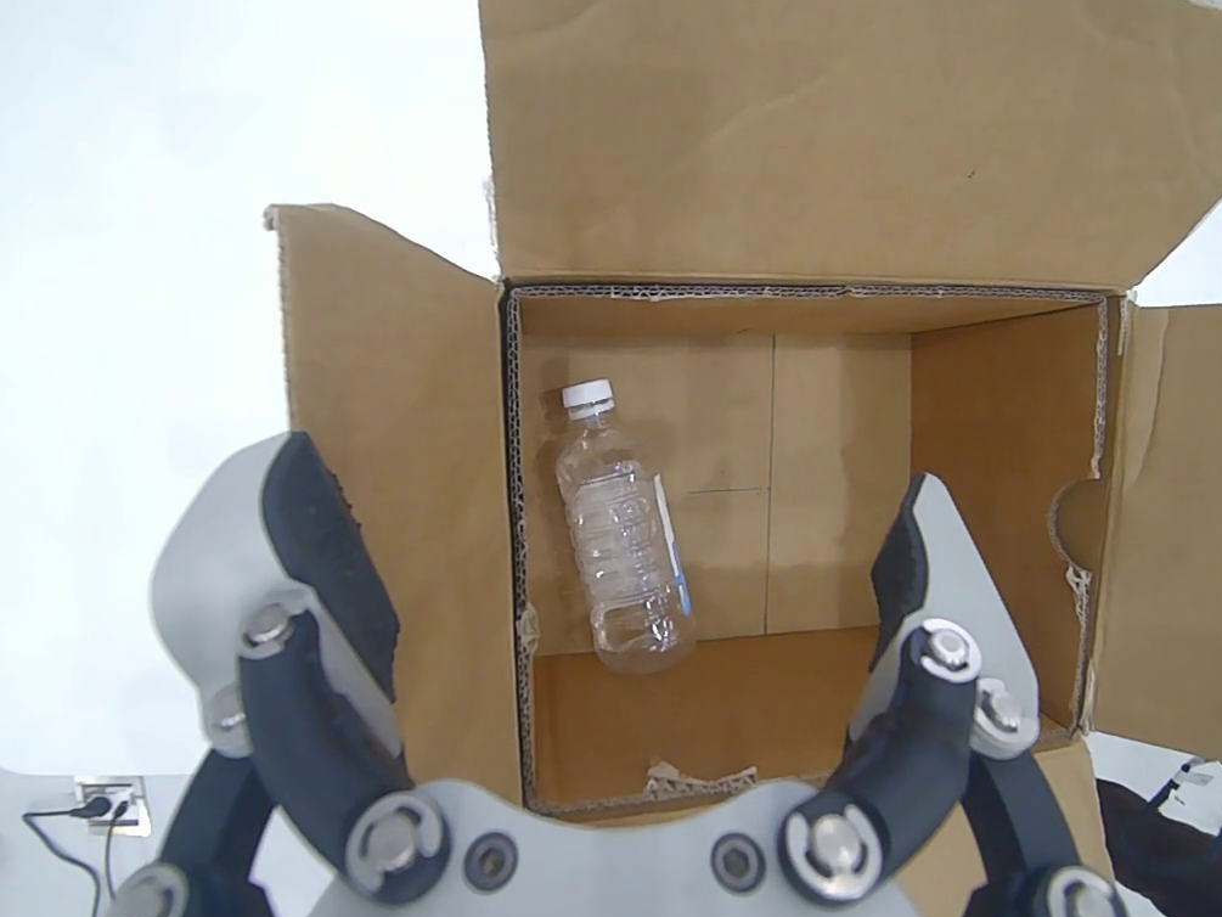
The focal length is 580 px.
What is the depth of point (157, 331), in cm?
34.9
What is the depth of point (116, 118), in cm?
33.4
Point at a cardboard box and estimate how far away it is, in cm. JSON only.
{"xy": [844, 193], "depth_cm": 21.1}
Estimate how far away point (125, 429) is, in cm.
35.0
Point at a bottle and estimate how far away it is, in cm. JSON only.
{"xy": [618, 511], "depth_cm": 35.3}
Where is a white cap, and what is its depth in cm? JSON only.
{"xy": [585, 399], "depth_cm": 36.6}
